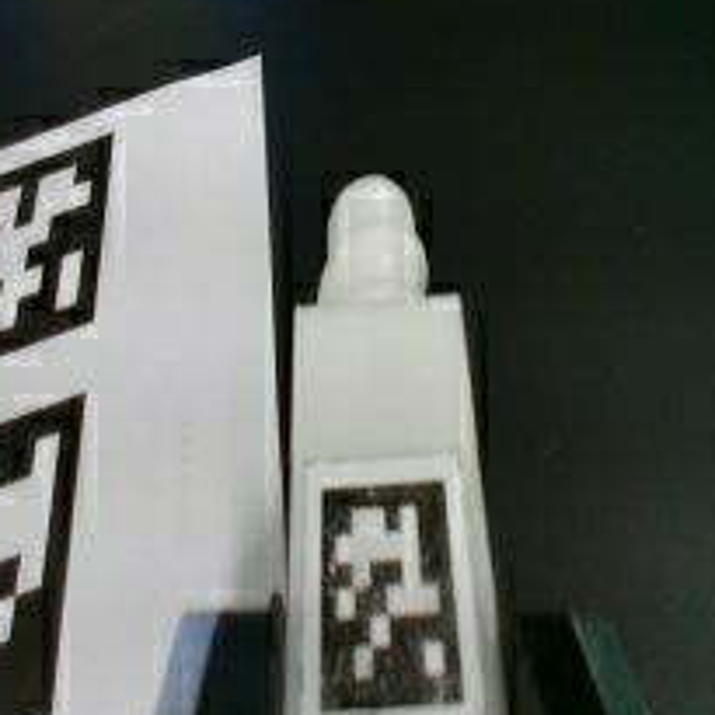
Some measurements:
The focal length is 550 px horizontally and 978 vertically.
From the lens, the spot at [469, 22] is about 183 millimeters away.
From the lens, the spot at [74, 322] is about 156 millimeters away.
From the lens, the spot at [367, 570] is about 78 millimeters away.
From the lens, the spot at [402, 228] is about 105 millimeters away.
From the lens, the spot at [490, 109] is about 165 millimeters away.
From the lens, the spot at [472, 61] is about 175 millimeters away.
